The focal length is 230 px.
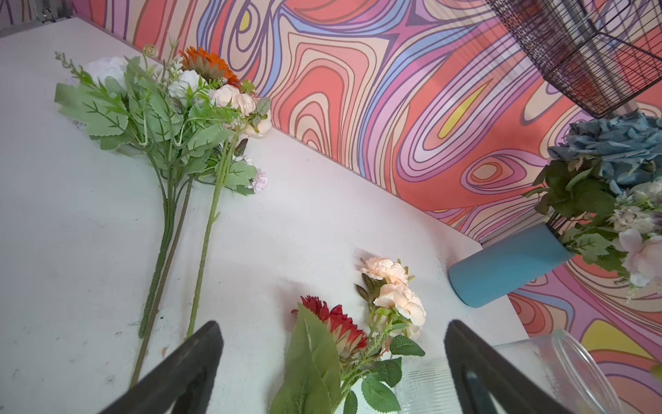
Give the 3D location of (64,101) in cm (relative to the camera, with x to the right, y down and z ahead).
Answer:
(-24.7, -8.7, 21.2)

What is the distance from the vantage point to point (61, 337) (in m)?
0.18

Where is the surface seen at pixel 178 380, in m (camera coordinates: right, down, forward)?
(-0.048, 0.051, 0.071)

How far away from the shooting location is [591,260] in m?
0.36

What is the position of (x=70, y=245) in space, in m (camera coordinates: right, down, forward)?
(-0.241, 0.036, 0.212)

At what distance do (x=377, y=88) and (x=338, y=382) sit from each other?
1.614 ft

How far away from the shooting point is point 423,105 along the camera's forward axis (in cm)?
53.0

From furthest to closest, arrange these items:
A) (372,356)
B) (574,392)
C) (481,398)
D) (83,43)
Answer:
(83,43) → (372,356) → (574,392) → (481,398)

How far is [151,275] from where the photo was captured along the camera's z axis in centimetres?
23.2

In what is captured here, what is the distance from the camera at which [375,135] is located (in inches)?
22.52

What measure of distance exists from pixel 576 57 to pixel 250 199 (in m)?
0.64

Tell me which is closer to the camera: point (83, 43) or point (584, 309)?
point (83, 43)

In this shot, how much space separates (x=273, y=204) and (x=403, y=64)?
37.3 cm

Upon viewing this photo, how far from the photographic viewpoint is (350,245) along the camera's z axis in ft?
1.39

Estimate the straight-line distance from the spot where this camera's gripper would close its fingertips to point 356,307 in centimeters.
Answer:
27.9

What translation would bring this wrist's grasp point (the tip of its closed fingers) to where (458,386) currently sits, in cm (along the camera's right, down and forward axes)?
(4.6, 1.1, -1.0)

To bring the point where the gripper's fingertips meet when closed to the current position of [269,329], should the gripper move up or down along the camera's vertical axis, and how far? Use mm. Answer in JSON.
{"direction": "down", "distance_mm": 85}

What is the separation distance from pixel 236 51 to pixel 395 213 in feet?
1.58

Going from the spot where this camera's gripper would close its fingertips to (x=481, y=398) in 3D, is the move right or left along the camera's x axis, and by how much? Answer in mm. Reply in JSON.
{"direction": "right", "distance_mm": 51}

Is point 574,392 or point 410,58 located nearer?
point 574,392

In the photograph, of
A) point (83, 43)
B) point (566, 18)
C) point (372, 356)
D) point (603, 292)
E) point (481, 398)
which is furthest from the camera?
point (603, 292)

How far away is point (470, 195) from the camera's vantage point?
70.7 cm

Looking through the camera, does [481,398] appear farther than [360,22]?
No

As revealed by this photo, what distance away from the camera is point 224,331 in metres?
0.24

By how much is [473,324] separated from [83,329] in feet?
2.00

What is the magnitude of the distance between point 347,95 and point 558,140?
1.834 ft

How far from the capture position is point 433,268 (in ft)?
1.77
